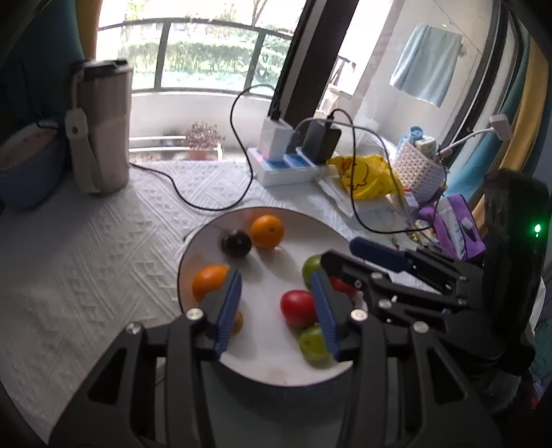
**Question:** Which is the more distant of the white basket and the white plate?
a) the white plate
b) the white basket
**Answer:** b

**Question:** Wider than 0.06 m? I mean the dark plum.
a) No
b) Yes
**Answer:** a

**Question:** closest to cam between the orange and the red tomato?
a) the red tomato
b) the orange
**Answer:** a

**Question:** From where this photo was taken, how far away is the dark plum?
a) 0.32 m
b) 0.19 m
**Answer:** b

